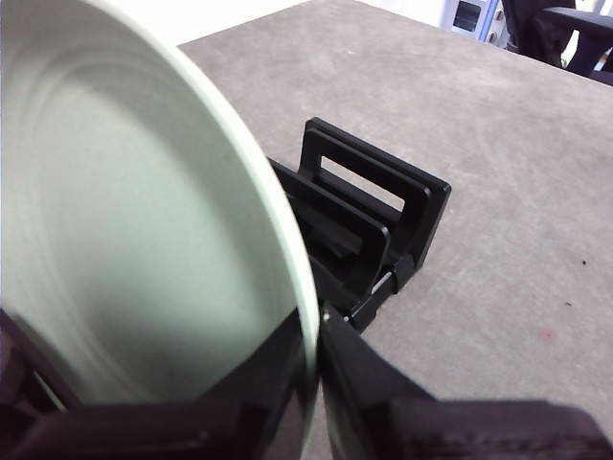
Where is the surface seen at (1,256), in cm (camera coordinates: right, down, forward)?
(-13.2, 1.1, 18.4)

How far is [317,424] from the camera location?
0.806ft

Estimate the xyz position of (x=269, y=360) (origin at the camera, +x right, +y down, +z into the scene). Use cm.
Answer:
(-1.0, 2.8, 9.5)

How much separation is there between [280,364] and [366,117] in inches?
16.90

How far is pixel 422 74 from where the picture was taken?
572 mm

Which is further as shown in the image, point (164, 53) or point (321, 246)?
point (321, 246)

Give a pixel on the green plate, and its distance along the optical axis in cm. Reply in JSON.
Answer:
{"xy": [135, 231], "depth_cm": 15.2}

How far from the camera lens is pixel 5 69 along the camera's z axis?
14.7 centimetres

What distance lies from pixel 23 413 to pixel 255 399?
19.2 centimetres

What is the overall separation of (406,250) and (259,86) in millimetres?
312

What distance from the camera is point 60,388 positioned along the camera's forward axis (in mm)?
183

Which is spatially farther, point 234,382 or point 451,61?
point 451,61

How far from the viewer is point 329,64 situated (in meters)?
0.575

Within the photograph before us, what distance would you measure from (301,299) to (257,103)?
425 millimetres

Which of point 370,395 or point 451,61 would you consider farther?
point 451,61

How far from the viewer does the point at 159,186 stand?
0.468 feet

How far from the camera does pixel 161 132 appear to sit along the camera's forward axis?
136 mm

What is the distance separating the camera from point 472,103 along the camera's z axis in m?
0.525
